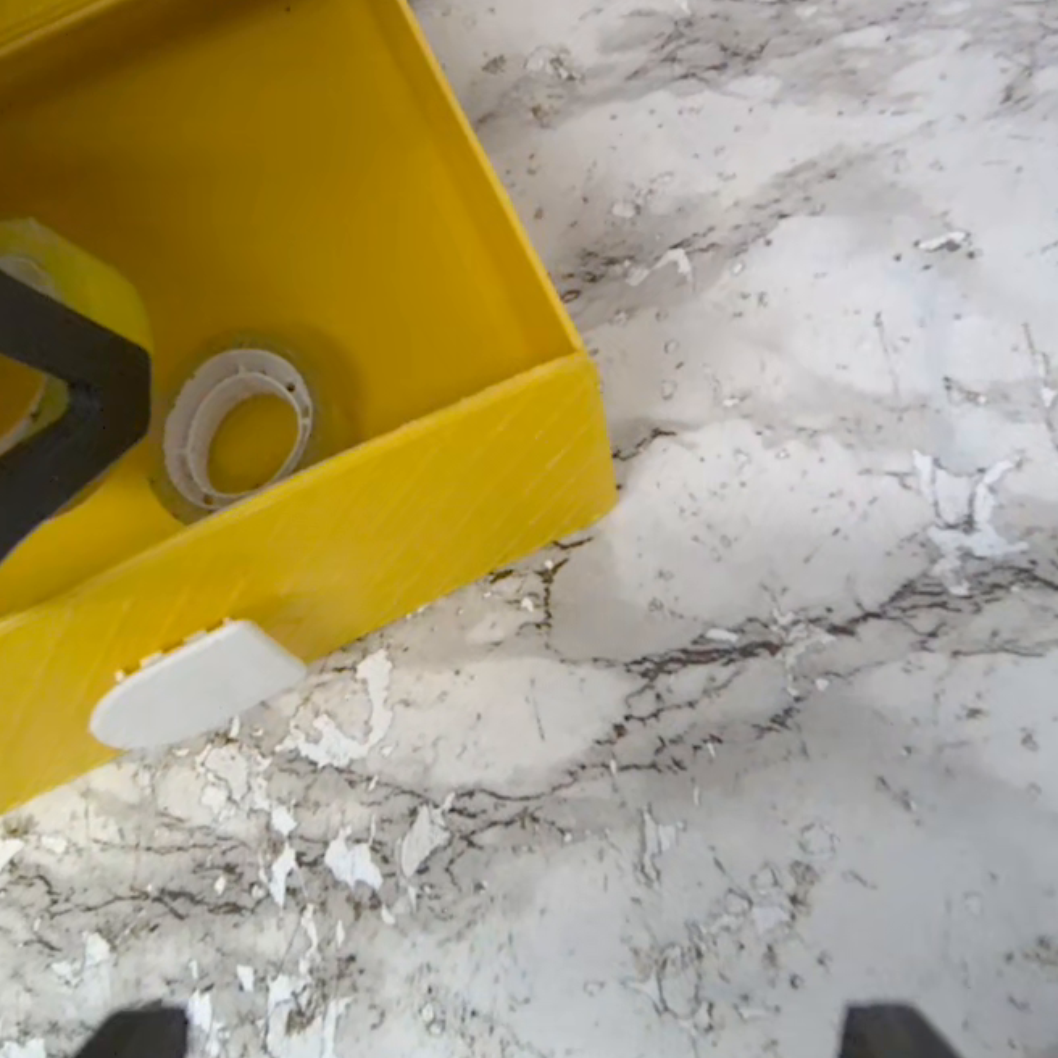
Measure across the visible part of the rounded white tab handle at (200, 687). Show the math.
True span ≈ 3.7 cm
Endpoints: (97, 739), (281, 647)
Span in the image = √((281 - 97)² + (739 - 647)²) = 206 px
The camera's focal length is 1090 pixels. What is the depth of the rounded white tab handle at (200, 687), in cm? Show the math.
Depth = focal length × true span / span in the image = 1090 × 3.7 / 206 = 19.6 cm
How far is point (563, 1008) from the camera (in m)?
0.203
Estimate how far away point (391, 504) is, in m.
0.192
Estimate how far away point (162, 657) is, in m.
0.196
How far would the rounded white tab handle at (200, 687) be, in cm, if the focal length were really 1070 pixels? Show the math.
Depth = focal length × true span / span in the image = 1070 × 3.7 / 206 = 19.2 cm
